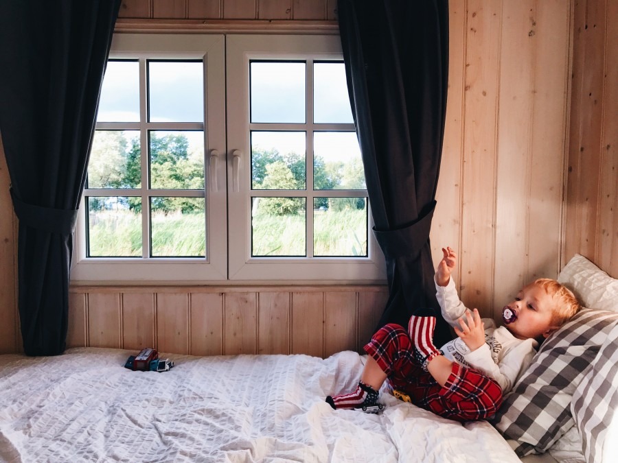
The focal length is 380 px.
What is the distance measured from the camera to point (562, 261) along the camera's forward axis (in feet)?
5.65

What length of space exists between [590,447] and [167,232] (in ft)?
5.59

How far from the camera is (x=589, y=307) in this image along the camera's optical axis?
4.48ft

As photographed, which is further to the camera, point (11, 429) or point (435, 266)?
point (435, 266)

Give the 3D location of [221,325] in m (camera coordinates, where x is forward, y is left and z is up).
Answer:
(1.75, 0.40, -0.43)

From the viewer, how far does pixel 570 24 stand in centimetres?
168

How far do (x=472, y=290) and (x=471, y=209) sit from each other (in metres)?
0.37

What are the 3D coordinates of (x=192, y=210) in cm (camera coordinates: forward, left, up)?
(180, 55, 10)

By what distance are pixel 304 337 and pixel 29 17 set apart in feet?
6.03

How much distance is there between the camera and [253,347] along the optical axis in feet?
5.76

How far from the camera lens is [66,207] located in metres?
1.63

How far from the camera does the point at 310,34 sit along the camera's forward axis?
171cm

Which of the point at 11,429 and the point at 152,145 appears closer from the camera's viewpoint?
the point at 11,429

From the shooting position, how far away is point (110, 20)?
161 centimetres

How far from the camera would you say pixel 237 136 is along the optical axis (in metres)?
1.73

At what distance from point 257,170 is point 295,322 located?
2.40ft

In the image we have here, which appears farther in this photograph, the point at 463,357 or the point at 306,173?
the point at 306,173

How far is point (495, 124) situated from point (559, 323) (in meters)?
0.89

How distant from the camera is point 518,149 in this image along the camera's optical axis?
1.72m

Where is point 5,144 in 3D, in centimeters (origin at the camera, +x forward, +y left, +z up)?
(162, 130, 37)

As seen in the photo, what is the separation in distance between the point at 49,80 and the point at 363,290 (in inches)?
65.2
